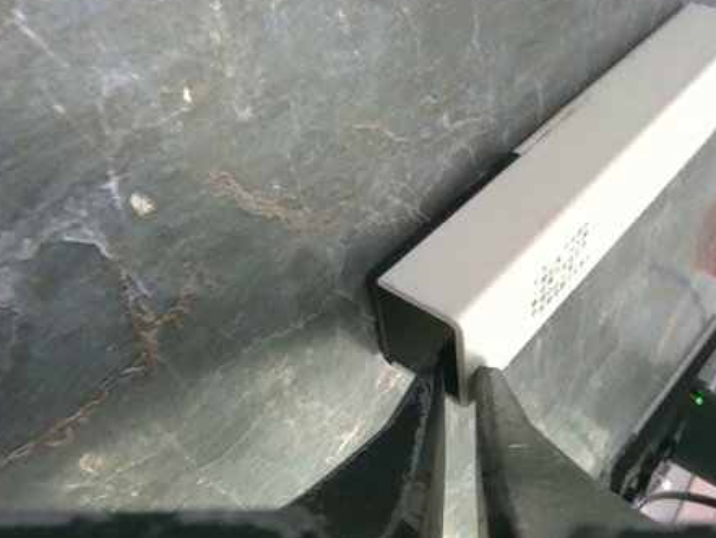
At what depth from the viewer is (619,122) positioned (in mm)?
171

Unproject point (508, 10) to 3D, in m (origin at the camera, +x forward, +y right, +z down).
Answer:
(0.144, 0.032, -0.054)

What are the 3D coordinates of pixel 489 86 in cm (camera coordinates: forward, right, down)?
(14.9, 2.9, -3.9)

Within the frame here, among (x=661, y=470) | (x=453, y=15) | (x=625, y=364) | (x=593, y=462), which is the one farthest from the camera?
(x=661, y=470)

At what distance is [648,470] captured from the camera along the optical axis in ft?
1.532

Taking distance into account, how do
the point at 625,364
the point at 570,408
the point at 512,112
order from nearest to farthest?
the point at 512,112 → the point at 570,408 → the point at 625,364

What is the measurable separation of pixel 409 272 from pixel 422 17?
0.048 meters

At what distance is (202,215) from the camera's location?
0.355 feet

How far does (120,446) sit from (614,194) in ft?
0.397

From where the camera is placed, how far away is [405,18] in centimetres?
12.3

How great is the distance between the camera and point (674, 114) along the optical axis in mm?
178

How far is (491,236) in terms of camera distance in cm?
14.7

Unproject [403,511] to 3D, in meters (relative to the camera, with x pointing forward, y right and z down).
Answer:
(0.076, 0.005, 0.026)

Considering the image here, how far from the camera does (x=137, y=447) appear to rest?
11.8cm

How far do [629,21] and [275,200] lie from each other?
126 mm

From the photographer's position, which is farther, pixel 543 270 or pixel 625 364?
pixel 625 364

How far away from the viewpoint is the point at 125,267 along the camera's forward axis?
10.2 centimetres

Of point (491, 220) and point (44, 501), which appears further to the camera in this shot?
point (491, 220)

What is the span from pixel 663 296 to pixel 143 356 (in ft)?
0.988

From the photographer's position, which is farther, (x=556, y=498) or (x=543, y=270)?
(x=543, y=270)

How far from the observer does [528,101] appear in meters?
0.165

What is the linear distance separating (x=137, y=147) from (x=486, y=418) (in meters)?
0.063

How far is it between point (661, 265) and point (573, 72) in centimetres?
17.8
